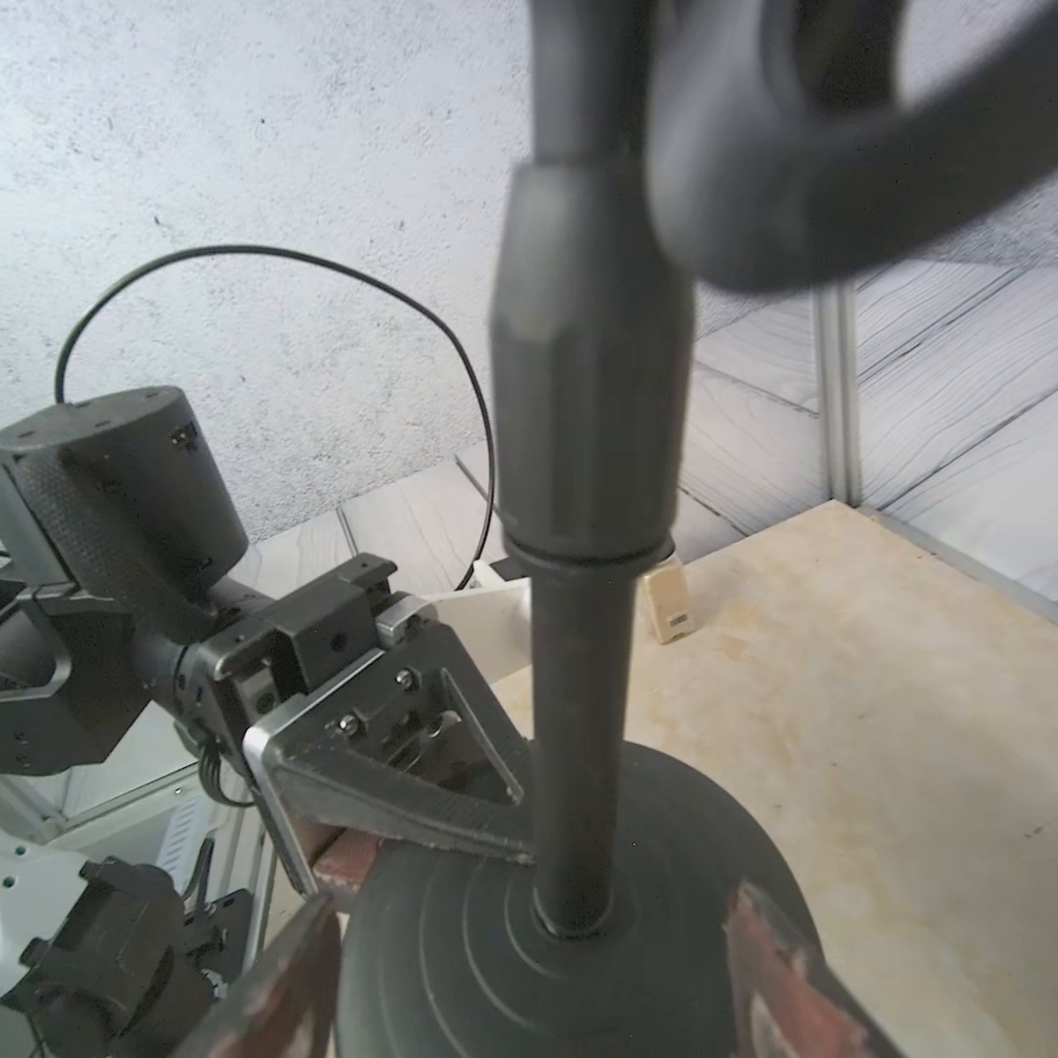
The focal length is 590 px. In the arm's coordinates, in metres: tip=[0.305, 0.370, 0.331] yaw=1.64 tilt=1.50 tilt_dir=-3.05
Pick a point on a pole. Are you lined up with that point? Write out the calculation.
Pole: pixel (573, 732)
Going straight down, the gripper lands at: (595, 1023)
Gap right in the image ~ 0.011 m (as if seen from straight overhead; perspective puts the point's pixel left of the landing spot)
Gap up in the image ~ 0.011 m
Image right, in the arm's axes = (cos(yaw), sin(yaw)) = (cos(1.64), sin(1.64)) = (-0.069, 0.998)
Image up, in the arm's axes = (-sin(yaw), cos(yaw)) = (-0.998, -0.069)
Move = gap right * image right + gap up * image up = 0.011 * (-0.069, 0.998) + 0.011 * (-0.998, -0.069) = (-0.012, 0.010) m
New position = tip + move = (0.305, 0.370) + (-0.012, 0.010) = (0.293, 0.380) m
Length of the move = sqrt((-0.012)**2 + 0.010**2) = 0.016 m
Lined up (within 0.02 m)? 0.016 < 0.02, so yes
